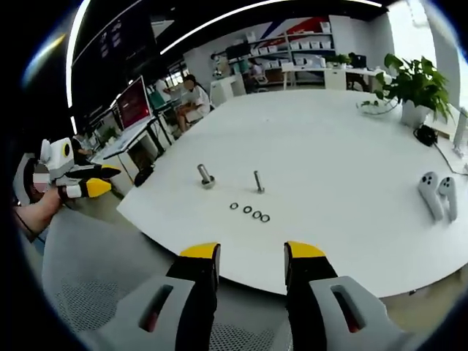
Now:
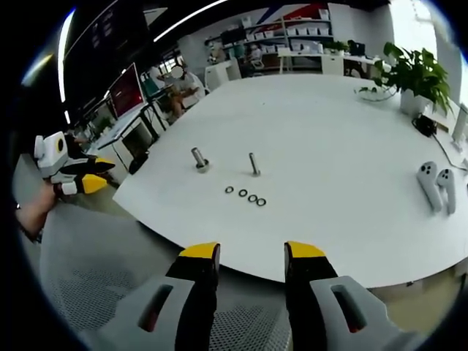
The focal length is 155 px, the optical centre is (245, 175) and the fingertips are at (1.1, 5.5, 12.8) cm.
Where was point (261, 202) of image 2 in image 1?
[265, 219]
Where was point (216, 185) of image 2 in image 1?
[220, 201]
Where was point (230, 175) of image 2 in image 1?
[235, 192]
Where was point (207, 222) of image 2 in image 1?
[211, 236]
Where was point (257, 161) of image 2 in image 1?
[262, 179]
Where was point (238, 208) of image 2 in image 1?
[241, 223]
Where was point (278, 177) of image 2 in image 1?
[282, 193]
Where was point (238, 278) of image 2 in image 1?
[240, 291]
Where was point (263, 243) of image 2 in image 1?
[265, 257]
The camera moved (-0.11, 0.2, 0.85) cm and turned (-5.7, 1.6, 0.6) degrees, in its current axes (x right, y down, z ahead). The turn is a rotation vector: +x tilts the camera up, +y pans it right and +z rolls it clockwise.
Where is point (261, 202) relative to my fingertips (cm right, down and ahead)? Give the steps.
Same point in image 1: (265, 219)
Lens distortion: small
Corrected for the turn = (265, 219) rotated by (5.7, -1.6, -0.6) degrees = (261, 202)
Shift in x = 261 - 261 = 0 px, too small to triangulate
Estimated depth ~ 29.4 cm
Right of the camera ~ 3.1 cm
Down from the camera ~ 5.3 cm
From the fingertips = (right, down, depth) - fingertips = (3.1, 5.3, 29.4) - (1.1, 5.5, 12.8) = (2.0, -0.2, 16.6) cm
If I closed now, would that point be between the fingertips? no
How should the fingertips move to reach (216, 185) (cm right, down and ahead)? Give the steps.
Same point in image 1: (220, 201)
Lens distortion: small
Corrected for the turn = (220, 201) rotated by (5.7, -1.6, -0.6) degrees = (216, 186)
Shift in y = 186 - 185 = 1 px, too small to triangulate
Estimated depth ~ 35.6 cm
Right of the camera ~ -6.9 cm
Down from the camera ~ 2.3 cm
From the fingertips = (right, down, depth) - fingertips = (-6.9, 2.3, 35.6) - (1.1, 5.5, 12.8) = (-8.0, -3.2, 22.8) cm
If I closed now, would that point be between the fingertips? no
